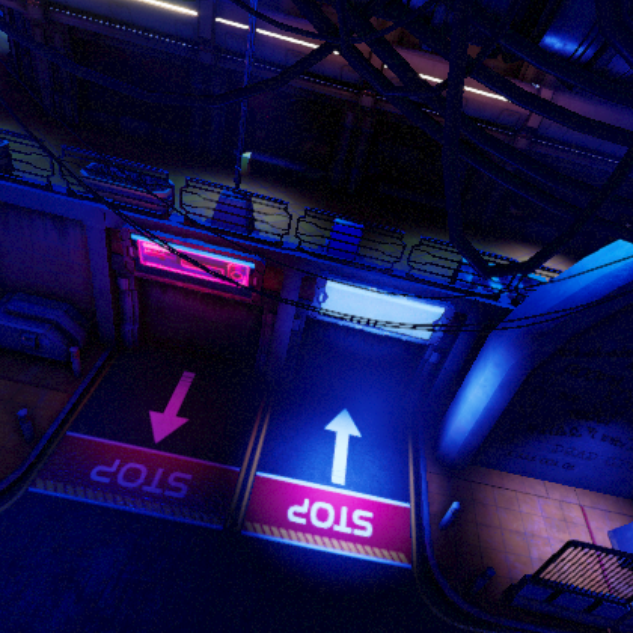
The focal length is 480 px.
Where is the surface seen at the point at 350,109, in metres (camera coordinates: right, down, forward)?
(1.14, -6.62, 16.43)

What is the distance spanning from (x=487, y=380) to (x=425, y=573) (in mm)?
5114

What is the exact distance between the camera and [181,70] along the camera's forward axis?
55.5ft

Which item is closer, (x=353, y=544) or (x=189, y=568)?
(x=189, y=568)

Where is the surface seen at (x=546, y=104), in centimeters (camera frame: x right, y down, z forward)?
(282, -254, 608)

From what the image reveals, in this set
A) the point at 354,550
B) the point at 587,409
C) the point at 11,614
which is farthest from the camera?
the point at 587,409

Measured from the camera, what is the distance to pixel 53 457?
1212cm

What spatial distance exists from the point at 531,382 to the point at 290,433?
6902mm

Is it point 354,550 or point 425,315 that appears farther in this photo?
point 425,315

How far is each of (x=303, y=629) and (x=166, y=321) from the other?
9.94m

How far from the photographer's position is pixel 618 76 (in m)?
6.17

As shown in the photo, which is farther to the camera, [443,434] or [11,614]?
[443,434]

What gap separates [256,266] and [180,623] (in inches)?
332

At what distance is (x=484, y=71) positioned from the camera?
598cm

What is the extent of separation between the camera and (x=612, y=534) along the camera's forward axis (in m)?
13.0

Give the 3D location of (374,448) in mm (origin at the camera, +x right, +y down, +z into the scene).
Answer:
(1791, 4091, 14341)

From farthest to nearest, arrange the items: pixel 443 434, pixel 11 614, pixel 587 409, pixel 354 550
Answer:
pixel 443 434
pixel 587 409
pixel 354 550
pixel 11 614

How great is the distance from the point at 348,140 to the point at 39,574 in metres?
15.1

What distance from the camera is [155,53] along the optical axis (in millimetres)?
16612

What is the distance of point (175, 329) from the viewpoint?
627 inches

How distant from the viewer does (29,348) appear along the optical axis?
46.0 ft

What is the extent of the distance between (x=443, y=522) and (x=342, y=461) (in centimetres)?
324

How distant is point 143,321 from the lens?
15895 mm
